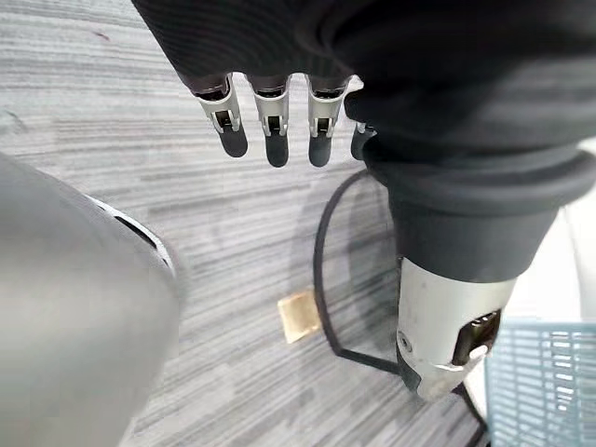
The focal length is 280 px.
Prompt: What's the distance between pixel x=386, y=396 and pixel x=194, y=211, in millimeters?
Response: I'd say 699 millimeters.

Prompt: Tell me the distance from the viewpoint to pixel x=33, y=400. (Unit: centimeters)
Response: 13.5 centimeters from the camera.

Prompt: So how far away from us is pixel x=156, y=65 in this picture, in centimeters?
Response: It's 58.7 centimeters away.

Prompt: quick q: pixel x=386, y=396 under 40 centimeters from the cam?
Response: No.

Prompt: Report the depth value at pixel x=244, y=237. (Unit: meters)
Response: Estimated at 0.631 meters.

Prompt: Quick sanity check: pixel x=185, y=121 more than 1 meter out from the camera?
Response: No.

